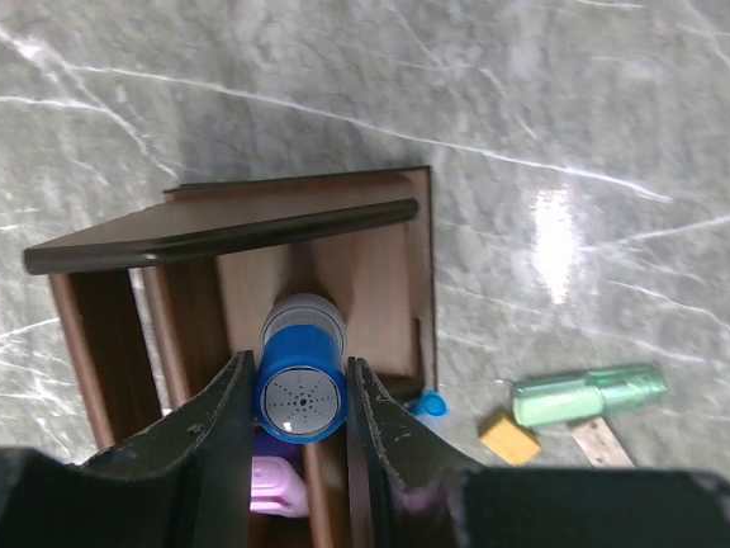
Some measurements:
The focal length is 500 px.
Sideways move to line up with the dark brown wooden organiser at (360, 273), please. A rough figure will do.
Maybe 2 cm right.
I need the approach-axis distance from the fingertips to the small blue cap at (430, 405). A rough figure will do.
2 cm more.
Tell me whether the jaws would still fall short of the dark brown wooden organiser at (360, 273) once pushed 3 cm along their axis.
yes
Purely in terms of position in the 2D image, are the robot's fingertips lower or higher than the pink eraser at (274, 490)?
In the 2D image, the robot's fingertips appear higher than the pink eraser at (274, 490).
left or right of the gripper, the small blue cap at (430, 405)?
Right, no doubt.
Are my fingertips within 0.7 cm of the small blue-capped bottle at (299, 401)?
no
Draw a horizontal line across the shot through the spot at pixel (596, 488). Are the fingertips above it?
Yes.
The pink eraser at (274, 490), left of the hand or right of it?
I'm going with left.
